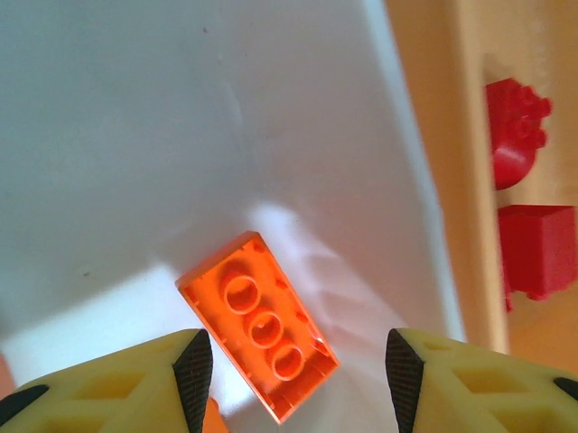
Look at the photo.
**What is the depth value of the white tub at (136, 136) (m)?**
0.112 m

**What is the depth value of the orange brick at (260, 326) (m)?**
0.125 m

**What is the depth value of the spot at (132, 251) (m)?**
0.113 m

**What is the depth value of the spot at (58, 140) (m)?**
0.103 m

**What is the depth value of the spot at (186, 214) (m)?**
0.120 m

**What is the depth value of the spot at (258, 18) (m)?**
0.111 m

